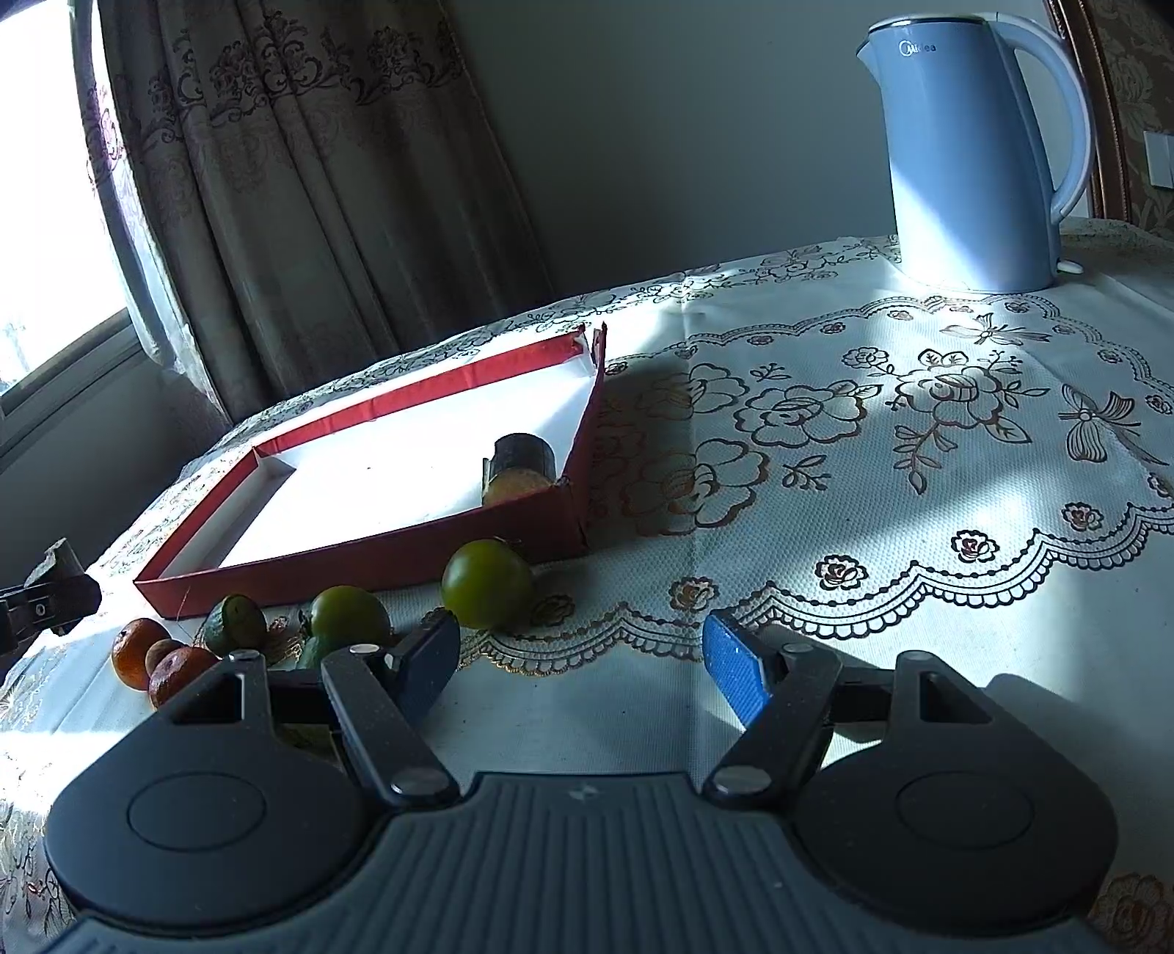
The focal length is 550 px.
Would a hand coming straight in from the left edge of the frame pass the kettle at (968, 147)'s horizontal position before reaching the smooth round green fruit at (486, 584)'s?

no

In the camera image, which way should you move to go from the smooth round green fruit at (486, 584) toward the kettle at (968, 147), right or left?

right

